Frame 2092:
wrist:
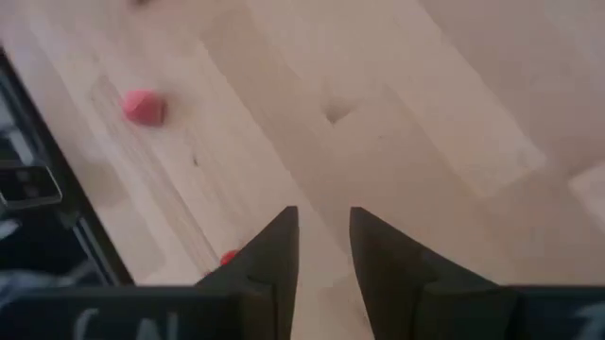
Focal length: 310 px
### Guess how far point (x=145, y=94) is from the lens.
250 millimetres.

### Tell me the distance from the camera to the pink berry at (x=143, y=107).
249 millimetres.

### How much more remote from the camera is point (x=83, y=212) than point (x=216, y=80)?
47 millimetres.

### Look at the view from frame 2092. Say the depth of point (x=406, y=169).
210 millimetres.

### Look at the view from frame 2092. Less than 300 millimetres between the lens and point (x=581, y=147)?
Yes.

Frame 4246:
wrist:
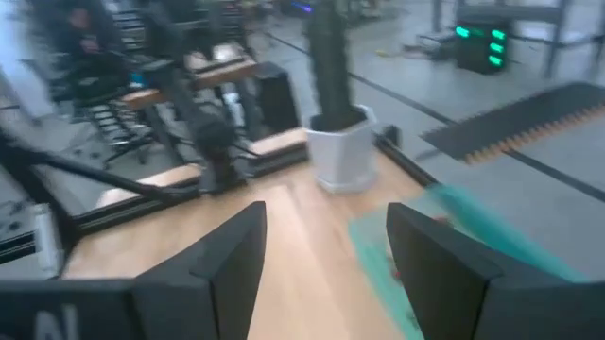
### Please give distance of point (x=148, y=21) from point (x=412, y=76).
3337 millimetres.

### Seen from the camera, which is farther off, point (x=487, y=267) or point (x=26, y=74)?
Point (x=26, y=74).

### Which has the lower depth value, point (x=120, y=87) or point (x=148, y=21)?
Point (x=148, y=21).

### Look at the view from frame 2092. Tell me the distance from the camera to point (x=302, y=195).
232 millimetres.

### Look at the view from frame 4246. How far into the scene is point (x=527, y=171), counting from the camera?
1788 millimetres.

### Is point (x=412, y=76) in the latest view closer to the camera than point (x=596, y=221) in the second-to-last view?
No.

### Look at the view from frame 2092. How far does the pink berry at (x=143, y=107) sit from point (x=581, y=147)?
307 millimetres.

